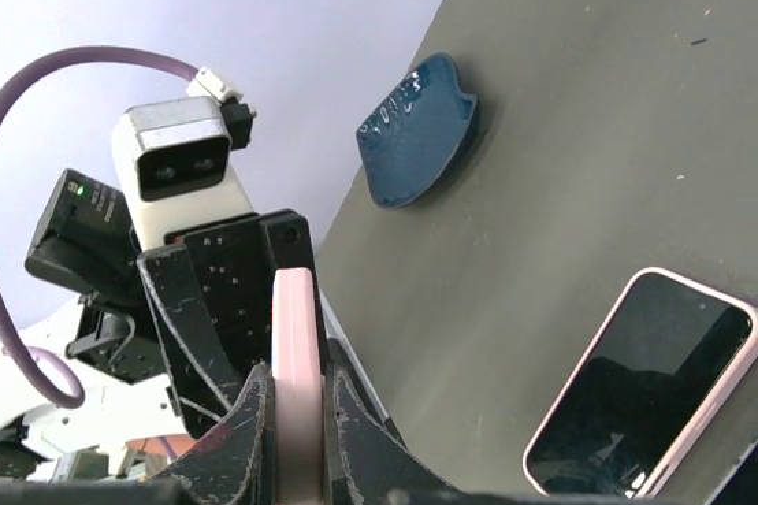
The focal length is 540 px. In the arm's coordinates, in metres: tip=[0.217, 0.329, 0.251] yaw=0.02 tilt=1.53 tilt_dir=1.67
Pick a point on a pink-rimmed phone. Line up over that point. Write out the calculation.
Pink-rimmed phone: at (288, 307)
Where the gripper would land: (733, 493)
Gap right in the picture ≈ 0.008 m, after correcting for the viewing angle (in raw pixels, the point is left of the landing spot)
Gap up in the picture ≈ 0.015 m
Picture right, in the arm's axes = (cos(yaw), sin(yaw)) = (cos(0.02), sin(0.02)) = (1.000, 0.020)
Picture up, in the arm's axes = (-sin(yaw), cos(yaw)) = (-0.020, 1.000)
Move = gap right × picture right + gap up × picture up = 0.008 × (1.000, 0.020) + 0.015 × (-0.020, 1.000) = (0.008, 0.015) m
Goal = tip + move = (0.217, 0.329) + (0.008, 0.015) = (0.225, 0.344) m
Length of the move = √(0.008² + 0.015²) = 0.017 m
Already lined up (within 0.02 m)? 0.017 < 0.02, so yes
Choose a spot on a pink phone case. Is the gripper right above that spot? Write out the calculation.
Pink phone case: at (745, 360)
Where the gripper would land: (733, 493)
Gap right in the picture ≈ 0.029 m
Gap up in the picture ≈ 0.055 m
Picture right, in the arm's axes = (cos(yaw), sin(yaw)) = (cos(0.02), sin(0.02)) = (1.000, 0.020)
Picture up, in the arm's axes = (-sin(yaw), cos(yaw)) = (-0.020, 1.000)
Move = gap right × picture right + gap up × picture up = 0.029 × (1.000, 0.020) + 0.055 × (-0.020, 1.000) = (0.028, 0.056) m
Goal = tip + move = (0.217, 0.329) + (0.028, 0.056) = (0.245, 0.385) m
Length of the move = √(0.028² + 0.056²) = 0.063 m
Lined up (within 0.02 m)? 0.063 ≥ 0.02, so no
